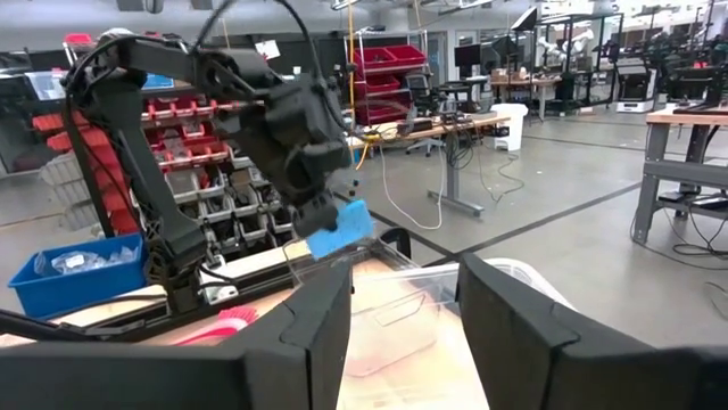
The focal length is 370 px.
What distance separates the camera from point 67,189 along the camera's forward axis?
7.268 feet

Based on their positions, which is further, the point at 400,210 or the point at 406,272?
the point at 400,210

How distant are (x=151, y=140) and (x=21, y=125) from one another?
406.5cm

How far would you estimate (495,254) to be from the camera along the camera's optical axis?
2430mm

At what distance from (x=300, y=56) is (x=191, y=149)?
10.165ft

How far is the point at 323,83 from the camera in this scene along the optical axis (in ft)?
1.346

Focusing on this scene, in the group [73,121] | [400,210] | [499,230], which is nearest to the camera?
[73,121]

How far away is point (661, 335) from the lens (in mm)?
1628

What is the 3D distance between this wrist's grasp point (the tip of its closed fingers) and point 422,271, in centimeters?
32.6

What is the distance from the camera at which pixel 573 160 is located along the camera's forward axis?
13.895 ft

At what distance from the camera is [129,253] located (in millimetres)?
2132

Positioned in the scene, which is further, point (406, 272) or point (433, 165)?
point (433, 165)

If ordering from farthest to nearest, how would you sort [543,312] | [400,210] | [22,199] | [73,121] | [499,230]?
[22,199], [400,210], [499,230], [73,121], [543,312]

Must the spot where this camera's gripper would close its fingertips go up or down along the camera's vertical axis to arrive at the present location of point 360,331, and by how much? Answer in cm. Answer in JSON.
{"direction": "down", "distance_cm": 13.2}

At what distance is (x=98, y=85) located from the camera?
1.636 ft

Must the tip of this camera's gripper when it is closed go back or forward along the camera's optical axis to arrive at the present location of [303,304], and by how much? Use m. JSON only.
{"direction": "back", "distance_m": 0.036}

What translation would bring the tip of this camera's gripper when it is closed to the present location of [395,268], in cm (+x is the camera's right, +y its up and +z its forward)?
(4.6, -10.0, 60.4)

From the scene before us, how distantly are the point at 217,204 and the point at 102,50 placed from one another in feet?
5.835

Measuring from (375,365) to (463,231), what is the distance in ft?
7.976

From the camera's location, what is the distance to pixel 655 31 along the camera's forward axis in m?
5.194

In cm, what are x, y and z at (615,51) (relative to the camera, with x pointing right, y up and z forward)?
(379.7, 235.6, 553.6)

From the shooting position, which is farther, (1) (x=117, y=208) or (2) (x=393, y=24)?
(2) (x=393, y=24)

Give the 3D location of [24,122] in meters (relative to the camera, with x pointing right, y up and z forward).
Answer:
(-4.253, 1.052, 4.539)

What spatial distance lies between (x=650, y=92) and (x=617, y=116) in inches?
20.50

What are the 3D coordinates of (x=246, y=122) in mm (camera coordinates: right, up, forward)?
(-138, 97, 423)

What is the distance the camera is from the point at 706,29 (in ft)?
15.573

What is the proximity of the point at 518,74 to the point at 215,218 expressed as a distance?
18.290ft
